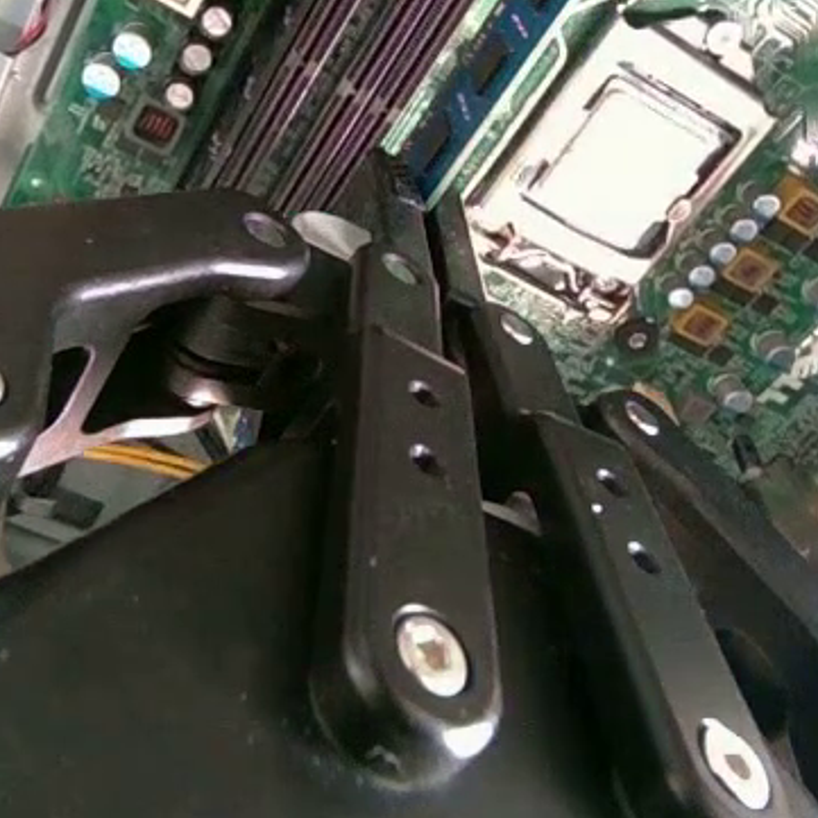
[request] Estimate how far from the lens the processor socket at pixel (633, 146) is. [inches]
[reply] 7.8
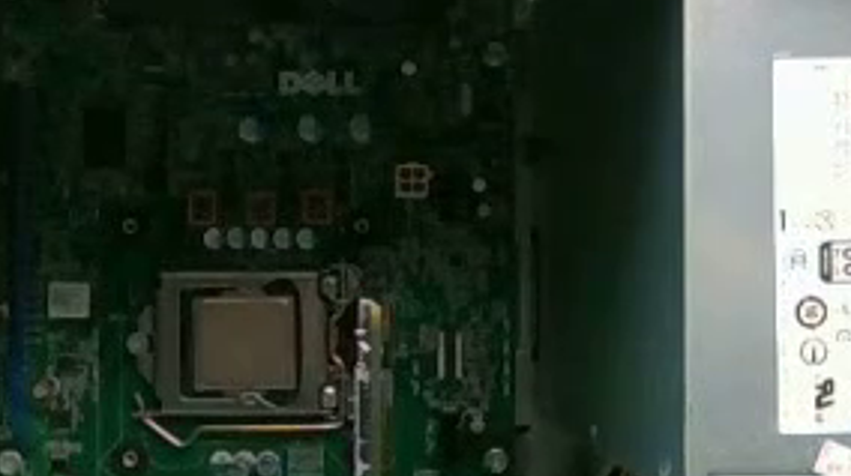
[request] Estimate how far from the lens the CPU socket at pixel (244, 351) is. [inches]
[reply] 15.0
